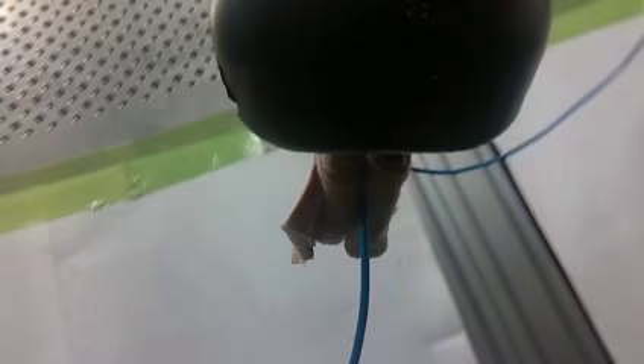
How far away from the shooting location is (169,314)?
336 millimetres

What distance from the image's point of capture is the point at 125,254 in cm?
35.3

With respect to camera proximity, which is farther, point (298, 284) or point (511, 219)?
point (511, 219)

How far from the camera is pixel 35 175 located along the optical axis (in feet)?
1.226

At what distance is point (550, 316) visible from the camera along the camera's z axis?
1.130 ft

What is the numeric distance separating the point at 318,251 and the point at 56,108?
0.256 meters

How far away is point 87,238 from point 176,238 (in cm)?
6.8

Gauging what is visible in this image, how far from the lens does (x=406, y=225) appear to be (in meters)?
0.365

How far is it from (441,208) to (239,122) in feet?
0.606

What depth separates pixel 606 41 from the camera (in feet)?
1.429

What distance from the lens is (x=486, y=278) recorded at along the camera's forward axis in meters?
0.353

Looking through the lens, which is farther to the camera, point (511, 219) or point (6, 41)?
point (6, 41)

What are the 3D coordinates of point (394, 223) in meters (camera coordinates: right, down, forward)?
(0.053, 0.022, 0.364)

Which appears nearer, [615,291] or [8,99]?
[615,291]

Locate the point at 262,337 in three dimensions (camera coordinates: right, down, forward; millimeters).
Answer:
(-47, 101, 331)

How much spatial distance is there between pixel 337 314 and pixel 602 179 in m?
0.248

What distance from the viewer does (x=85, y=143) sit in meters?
0.385

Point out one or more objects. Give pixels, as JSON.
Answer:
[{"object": "blue cable", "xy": [363, 311]}]
